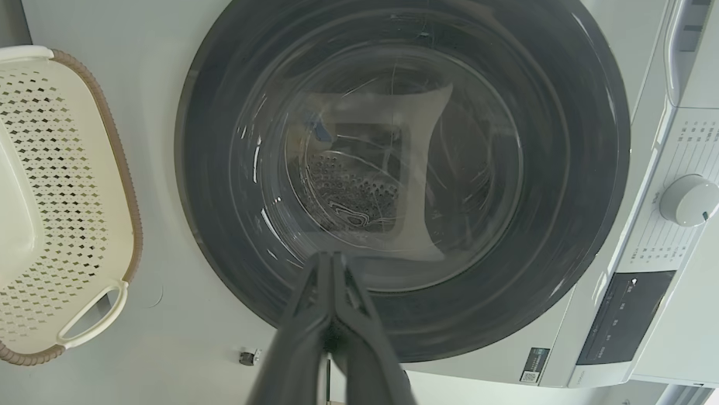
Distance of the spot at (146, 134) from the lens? Maybe 44.6 centimeters.
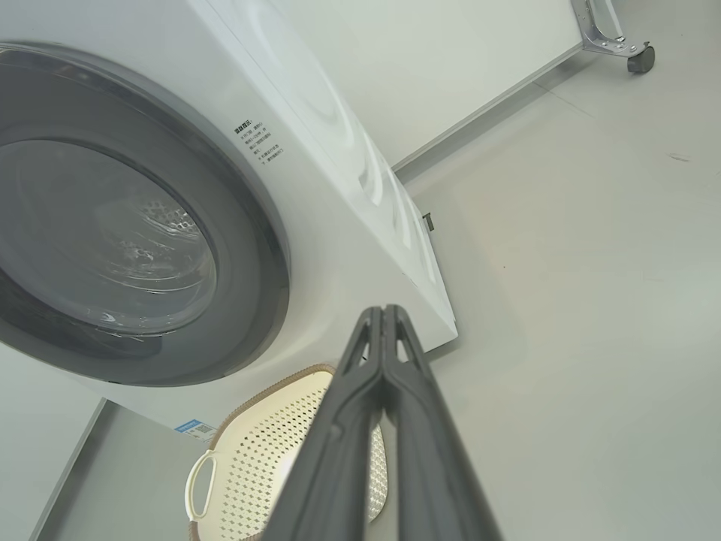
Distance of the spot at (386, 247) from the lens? Maybe 48.2 centimeters.
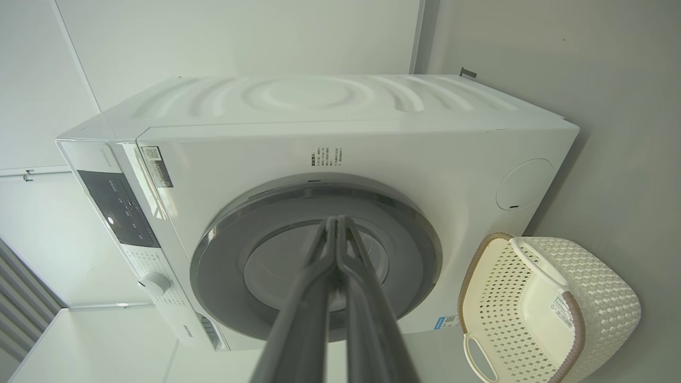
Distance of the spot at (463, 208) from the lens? Maybe 46.9 centimeters.
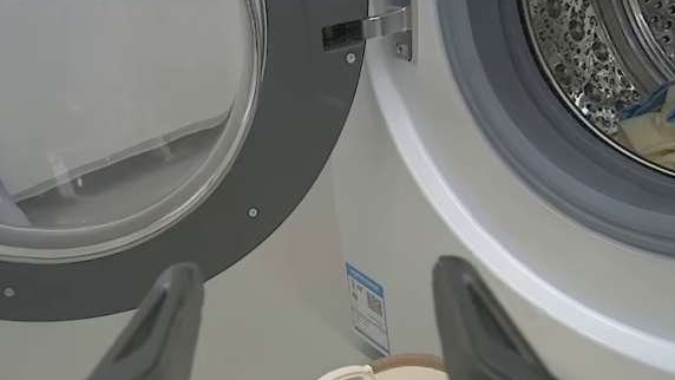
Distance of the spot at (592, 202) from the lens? Maybe 39.2 centimeters.
